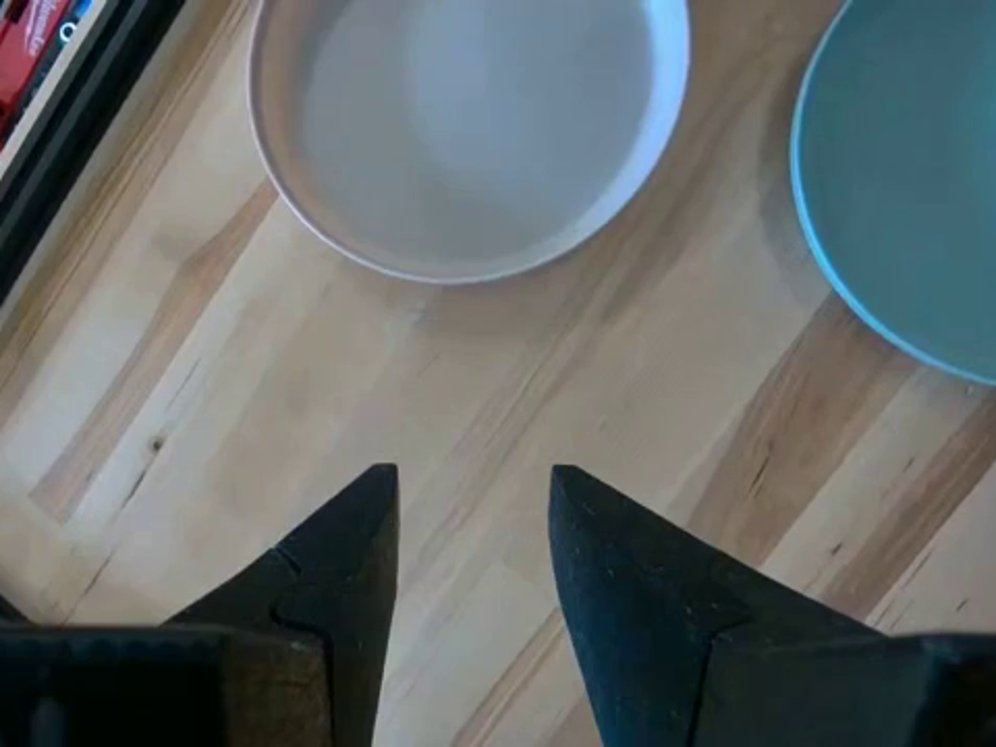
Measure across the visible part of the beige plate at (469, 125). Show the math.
True size ≈ 17.6 cm
Edges: (256, 143), (667, 143)
Size in pixels = 667 - 256 = 411 px
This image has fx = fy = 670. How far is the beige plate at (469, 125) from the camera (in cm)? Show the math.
Distance from the camera = focal length * true size / size in pixels = 670 * 17.6 / 411 = 28.7 cm
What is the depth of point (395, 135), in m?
0.306
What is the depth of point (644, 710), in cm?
7.3
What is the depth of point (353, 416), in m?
0.310
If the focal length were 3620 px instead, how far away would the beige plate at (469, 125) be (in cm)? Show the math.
Distance from the camera = focal length * true size / size in pixels = 3620 * 17.6 / 411 = 155.0 cm
